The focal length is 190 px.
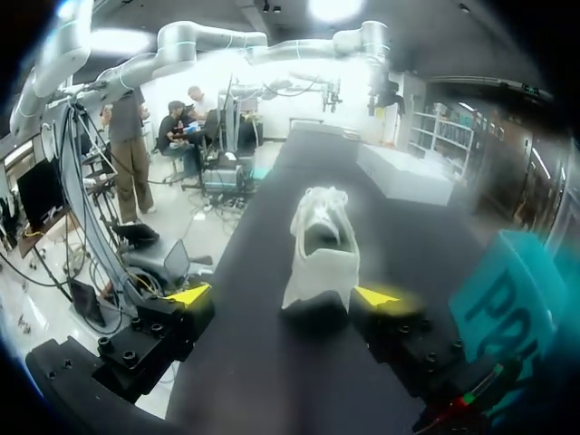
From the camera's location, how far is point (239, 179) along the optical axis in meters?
2.053

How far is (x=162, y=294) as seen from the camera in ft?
2.737

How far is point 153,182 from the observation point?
8.070 feet

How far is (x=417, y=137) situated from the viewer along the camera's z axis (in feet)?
12.225

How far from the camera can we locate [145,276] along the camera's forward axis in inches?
31.66

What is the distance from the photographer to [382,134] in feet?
13.249

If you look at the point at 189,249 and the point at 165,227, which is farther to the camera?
the point at 165,227

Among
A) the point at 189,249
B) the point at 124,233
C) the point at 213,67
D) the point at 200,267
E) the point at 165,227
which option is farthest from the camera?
the point at 213,67

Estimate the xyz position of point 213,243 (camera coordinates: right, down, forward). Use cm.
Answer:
(-56.6, 18.6, 144.7)

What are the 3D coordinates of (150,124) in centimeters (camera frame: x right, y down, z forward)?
(-348.9, -249.2, 364.4)

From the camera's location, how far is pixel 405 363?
0.045m

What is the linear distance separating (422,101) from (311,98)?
3034mm

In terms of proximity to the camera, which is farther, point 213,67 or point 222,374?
point 213,67

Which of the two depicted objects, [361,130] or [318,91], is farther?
[361,130]

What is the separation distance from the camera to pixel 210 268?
108.0cm

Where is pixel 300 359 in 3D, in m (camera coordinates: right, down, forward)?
(0.018, 0.161, 0.178)

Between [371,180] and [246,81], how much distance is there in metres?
1.663

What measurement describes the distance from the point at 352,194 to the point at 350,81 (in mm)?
4358

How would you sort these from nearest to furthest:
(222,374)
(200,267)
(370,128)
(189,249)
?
(222,374) → (200,267) → (189,249) → (370,128)

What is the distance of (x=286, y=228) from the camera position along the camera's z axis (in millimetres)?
391

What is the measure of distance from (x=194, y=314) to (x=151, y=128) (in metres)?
5.551

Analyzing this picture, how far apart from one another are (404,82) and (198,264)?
5543 mm

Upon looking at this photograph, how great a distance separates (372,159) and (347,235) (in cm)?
55.9
